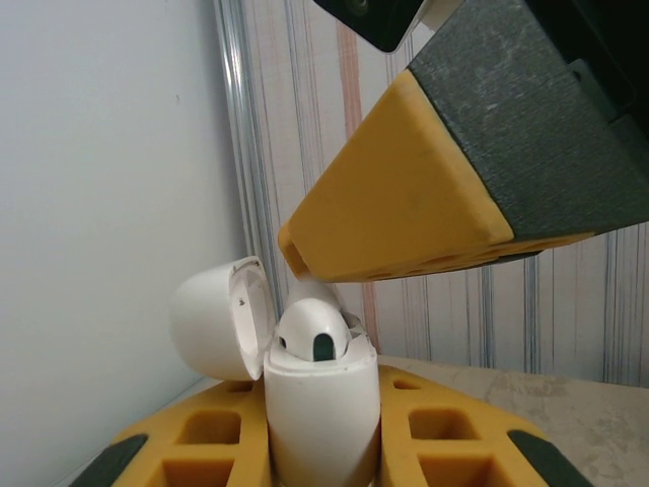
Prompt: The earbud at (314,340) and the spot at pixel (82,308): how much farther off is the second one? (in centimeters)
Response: 55.0 centimeters

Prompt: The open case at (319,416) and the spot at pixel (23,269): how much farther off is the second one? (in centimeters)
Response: 48.1 centimeters

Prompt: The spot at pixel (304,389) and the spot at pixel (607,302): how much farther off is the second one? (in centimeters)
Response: 57.2 centimeters

